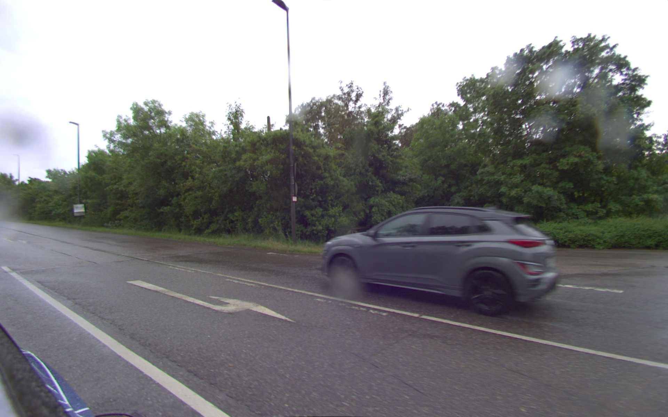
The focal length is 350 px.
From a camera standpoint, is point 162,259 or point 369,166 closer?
point 162,259

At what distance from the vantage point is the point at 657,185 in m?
18.7

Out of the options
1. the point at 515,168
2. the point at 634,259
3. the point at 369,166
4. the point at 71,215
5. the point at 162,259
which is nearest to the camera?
the point at 634,259

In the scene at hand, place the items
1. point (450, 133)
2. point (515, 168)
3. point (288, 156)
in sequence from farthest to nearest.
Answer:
1. point (450, 133)
2. point (515, 168)
3. point (288, 156)

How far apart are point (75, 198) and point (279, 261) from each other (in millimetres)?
30446

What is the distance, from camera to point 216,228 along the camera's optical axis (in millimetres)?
19151

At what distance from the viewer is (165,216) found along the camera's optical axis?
23.5m

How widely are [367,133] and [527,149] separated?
35.0 ft

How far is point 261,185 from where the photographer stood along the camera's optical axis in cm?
1467

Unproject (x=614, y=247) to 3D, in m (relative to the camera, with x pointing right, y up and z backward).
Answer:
(3.37, -0.47, -4.10)

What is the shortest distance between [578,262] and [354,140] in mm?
14440

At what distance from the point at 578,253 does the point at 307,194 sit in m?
13.1

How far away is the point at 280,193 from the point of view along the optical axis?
1516cm

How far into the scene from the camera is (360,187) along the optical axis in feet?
64.6

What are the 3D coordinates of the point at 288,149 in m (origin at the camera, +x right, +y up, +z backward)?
(-1.66, 2.35, -14.47)

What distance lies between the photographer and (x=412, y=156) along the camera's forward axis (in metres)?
25.8

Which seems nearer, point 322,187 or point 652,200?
point 322,187

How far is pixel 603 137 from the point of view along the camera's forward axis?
2225 centimetres

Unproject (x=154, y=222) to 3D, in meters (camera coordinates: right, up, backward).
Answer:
(-13.17, -1.15, -26.26)

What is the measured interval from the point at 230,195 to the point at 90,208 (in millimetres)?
22575

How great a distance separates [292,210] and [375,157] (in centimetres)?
743

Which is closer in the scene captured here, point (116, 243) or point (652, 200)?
point (116, 243)

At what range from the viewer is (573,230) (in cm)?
436
